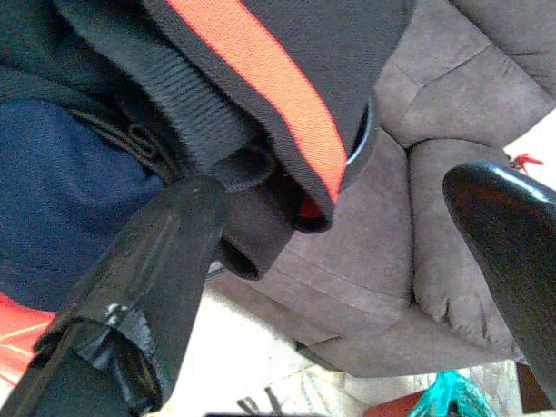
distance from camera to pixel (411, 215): 80.4 centimeters
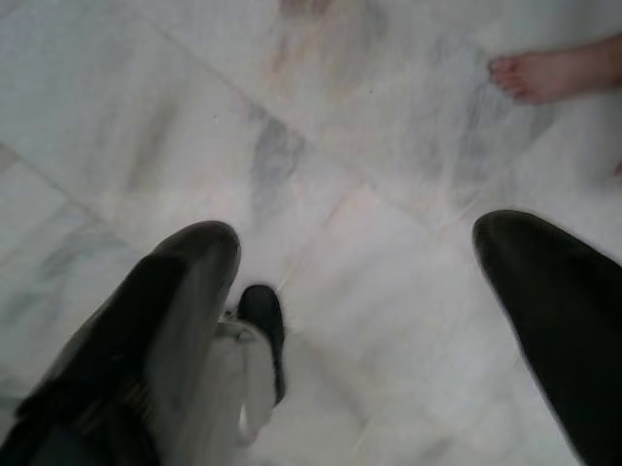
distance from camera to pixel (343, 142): 66.8 centimeters
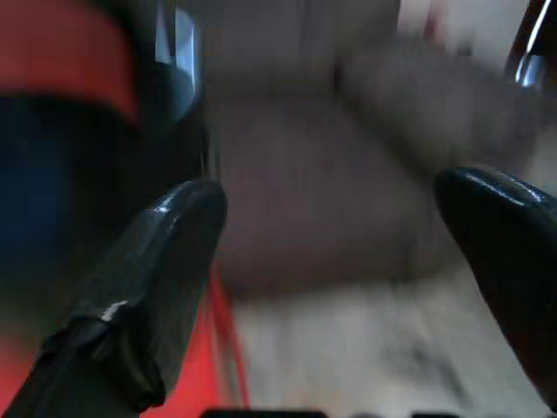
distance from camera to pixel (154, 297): 6.2 centimeters
